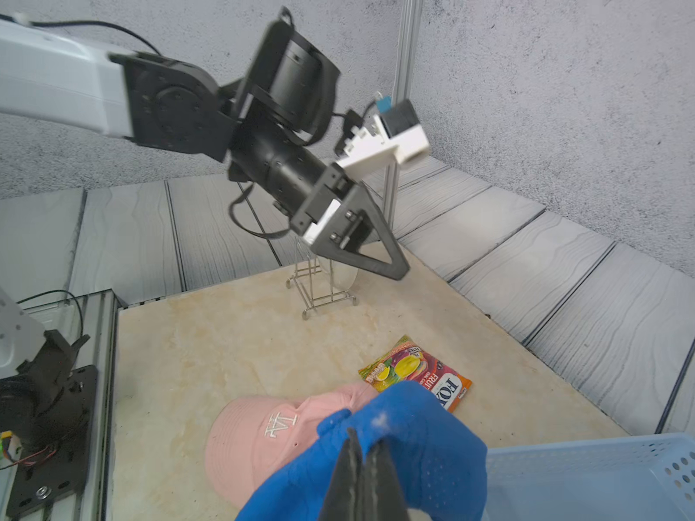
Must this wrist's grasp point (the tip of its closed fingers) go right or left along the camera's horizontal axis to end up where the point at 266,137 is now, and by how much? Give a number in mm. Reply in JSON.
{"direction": "left", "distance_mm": 77}

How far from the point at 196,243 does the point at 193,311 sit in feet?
0.491

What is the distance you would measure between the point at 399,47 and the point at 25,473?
3.008ft

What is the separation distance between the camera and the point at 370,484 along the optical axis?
68 mm

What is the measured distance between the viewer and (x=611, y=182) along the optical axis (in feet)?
1.387

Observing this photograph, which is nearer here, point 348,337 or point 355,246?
point 355,246

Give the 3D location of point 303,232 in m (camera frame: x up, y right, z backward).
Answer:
(0.021, -0.036, -0.250)

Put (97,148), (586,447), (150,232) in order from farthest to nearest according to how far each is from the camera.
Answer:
(150,232), (97,148), (586,447)

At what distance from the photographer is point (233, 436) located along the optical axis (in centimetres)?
40.2

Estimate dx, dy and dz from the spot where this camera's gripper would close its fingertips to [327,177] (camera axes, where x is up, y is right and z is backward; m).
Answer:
(0.120, -0.022, -0.159)

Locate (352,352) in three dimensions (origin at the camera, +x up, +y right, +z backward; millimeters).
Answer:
(-163, 10, -539)

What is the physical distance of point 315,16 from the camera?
1.921 feet

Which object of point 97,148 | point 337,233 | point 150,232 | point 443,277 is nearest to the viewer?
point 337,233

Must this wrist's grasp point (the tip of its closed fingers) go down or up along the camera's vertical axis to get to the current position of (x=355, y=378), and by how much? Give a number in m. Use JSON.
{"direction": "down", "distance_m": 0.136}

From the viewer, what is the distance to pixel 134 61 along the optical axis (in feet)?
0.758

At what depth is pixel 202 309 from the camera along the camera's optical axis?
619mm

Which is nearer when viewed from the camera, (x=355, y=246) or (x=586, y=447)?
(x=355, y=246)

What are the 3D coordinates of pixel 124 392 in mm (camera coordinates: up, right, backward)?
(-196, -353, -474)

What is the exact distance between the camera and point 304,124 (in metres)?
0.272

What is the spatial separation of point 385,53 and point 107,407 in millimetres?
815

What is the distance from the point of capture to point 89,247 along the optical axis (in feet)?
1.947

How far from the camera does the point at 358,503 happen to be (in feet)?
0.214

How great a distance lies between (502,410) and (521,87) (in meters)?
0.513

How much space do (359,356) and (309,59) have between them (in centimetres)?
43.0

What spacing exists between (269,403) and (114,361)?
289 millimetres

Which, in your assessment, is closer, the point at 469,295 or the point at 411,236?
the point at 469,295

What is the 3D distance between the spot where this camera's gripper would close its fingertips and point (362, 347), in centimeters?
46.9
